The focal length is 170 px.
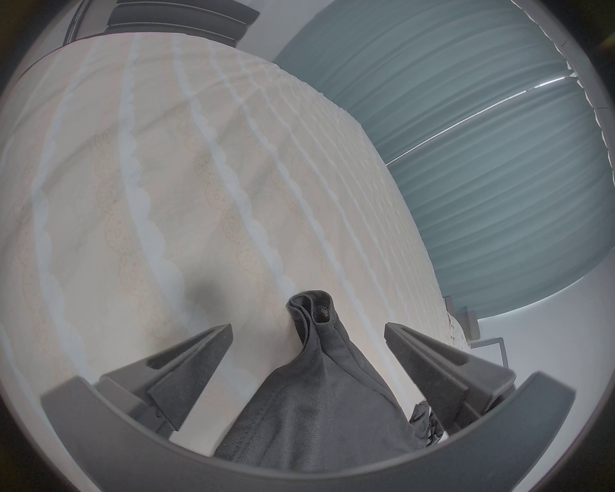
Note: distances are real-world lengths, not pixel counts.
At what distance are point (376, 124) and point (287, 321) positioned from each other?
1.465 m

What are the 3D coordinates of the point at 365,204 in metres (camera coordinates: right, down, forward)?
(0.130, -0.090, 0.348)

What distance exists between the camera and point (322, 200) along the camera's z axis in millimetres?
226

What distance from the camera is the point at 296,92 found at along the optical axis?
1.150 ft

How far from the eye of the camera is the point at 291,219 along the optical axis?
17.1 centimetres

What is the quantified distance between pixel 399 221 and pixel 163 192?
0.630 meters

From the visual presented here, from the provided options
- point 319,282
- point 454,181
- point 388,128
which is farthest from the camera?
point 388,128

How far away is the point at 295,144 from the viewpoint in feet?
0.768

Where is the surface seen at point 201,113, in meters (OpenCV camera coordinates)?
(-0.112, -0.141, 0.129)

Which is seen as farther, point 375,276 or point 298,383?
point 375,276

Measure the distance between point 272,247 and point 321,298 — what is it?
61 mm

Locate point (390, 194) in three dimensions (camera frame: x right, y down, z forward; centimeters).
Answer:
(34.7, -21.1, 62.5)

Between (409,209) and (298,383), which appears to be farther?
(409,209)

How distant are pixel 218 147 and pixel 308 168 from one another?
13.3 cm

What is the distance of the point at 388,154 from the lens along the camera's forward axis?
110.0cm

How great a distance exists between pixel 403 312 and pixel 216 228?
0.370 metres

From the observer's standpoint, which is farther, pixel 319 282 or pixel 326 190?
pixel 326 190

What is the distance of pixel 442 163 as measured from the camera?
2.977 feet

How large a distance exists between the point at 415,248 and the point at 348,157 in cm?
49.1

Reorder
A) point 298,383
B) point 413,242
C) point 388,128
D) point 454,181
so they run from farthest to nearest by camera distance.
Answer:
point 388,128 → point 454,181 → point 413,242 → point 298,383

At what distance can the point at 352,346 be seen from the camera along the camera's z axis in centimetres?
15.5

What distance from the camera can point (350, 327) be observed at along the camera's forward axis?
178mm

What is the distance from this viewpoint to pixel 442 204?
1.018 metres
